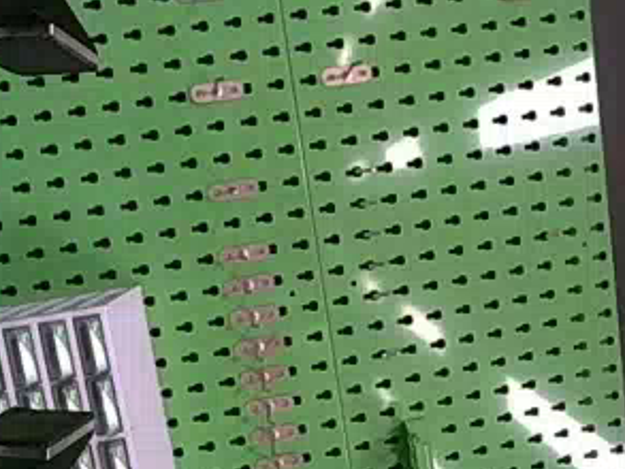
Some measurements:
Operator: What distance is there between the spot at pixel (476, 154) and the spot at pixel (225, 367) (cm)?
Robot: 53.4cm
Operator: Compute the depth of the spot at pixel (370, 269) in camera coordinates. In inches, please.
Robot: 29.1in
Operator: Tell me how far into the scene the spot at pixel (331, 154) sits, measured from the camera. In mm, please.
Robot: 721mm
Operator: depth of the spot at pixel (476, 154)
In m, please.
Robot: 0.754m
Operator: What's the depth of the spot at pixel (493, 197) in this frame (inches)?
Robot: 29.5in
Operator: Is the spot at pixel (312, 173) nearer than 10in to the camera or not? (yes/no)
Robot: no
